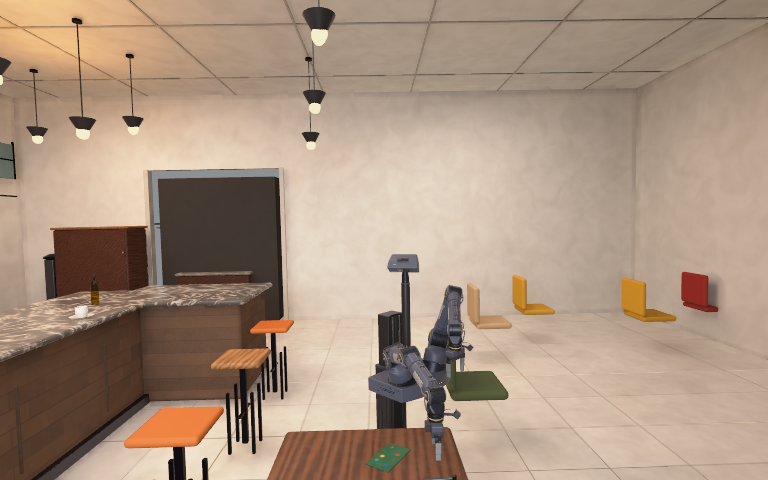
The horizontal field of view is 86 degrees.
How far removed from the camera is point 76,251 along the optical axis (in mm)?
6817

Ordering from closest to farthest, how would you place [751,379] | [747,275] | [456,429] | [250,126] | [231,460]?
[231,460], [456,429], [751,379], [747,275], [250,126]

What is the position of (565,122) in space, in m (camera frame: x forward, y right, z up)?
(7.706, 3.374, 2.185)

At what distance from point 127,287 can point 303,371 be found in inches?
148.06

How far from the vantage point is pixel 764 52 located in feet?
16.96

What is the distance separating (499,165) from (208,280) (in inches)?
227.61

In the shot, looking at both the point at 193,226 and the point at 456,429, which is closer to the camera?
the point at 456,429

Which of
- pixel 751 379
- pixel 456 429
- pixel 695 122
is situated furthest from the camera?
pixel 695 122

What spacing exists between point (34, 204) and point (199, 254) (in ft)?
10.20

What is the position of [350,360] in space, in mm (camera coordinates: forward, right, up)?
(5523, -446, -1605)

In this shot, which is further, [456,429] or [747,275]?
[747,275]

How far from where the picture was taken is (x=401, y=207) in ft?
25.36

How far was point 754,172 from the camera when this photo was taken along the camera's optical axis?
5342 mm

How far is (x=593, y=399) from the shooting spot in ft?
13.81

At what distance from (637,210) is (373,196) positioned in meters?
4.94

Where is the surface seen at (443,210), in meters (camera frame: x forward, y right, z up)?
(7.747, 1.112, 0.551)

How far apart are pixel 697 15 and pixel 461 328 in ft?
17.45

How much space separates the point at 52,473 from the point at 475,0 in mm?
5662

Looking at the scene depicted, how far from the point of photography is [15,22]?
15.521 ft

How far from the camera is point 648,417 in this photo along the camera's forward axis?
3.82 metres

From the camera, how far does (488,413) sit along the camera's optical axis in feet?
12.98

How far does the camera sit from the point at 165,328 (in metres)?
4.30

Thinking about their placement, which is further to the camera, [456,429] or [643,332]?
[643,332]
